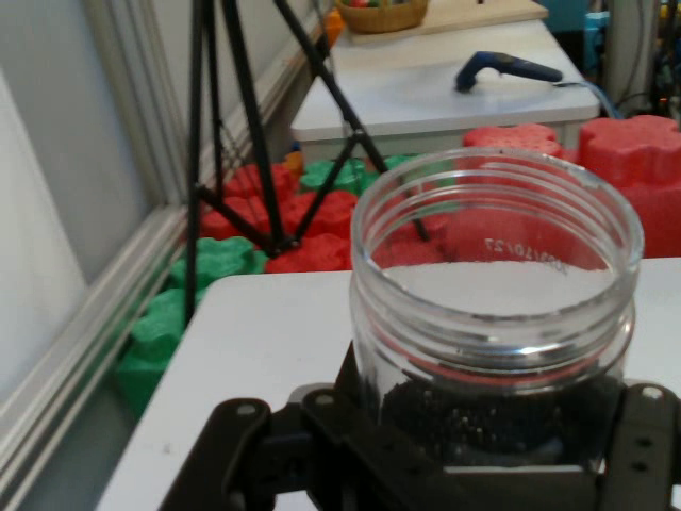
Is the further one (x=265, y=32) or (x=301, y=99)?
(x=301, y=99)

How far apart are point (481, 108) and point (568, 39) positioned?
44.64 inches

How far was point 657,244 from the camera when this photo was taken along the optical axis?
813mm

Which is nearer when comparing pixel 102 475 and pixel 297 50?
pixel 102 475

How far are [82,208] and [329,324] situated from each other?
0.43 metres

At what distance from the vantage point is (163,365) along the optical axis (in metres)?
0.87

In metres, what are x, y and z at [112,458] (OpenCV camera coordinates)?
(-0.353, 0.313, 1.005)

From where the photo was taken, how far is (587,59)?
2254 mm

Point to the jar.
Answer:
[495, 310]

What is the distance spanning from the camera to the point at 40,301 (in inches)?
32.43

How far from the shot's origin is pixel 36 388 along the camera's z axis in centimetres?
71.4

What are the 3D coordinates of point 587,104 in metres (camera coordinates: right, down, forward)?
(0.480, -0.295, 1.258)

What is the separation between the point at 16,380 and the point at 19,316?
80mm

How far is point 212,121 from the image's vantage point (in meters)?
1.03

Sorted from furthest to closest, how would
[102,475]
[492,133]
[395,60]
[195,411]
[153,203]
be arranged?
[395,60] → [153,203] → [102,475] → [492,133] → [195,411]

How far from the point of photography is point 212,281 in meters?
0.98

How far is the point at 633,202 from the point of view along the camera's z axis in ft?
2.61

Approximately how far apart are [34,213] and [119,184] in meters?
0.22
